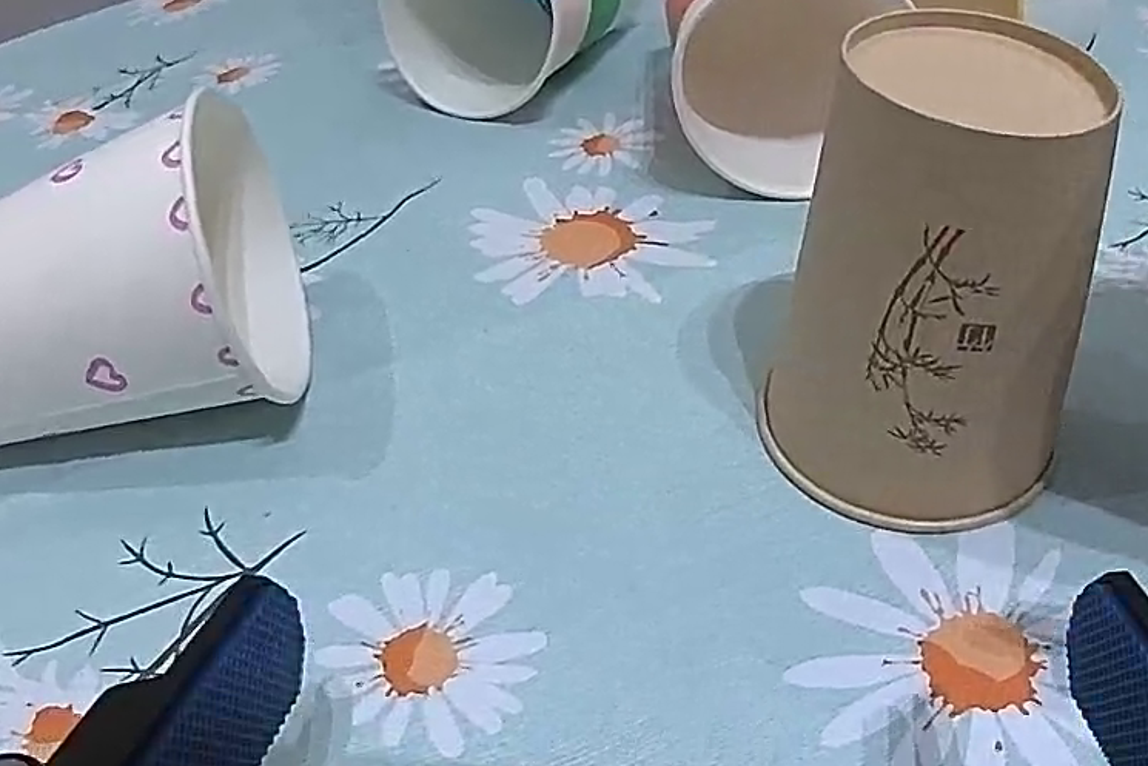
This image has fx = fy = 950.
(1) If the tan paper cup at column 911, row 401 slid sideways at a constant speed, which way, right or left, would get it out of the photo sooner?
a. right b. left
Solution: a
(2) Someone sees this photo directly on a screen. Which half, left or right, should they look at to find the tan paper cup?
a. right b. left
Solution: a
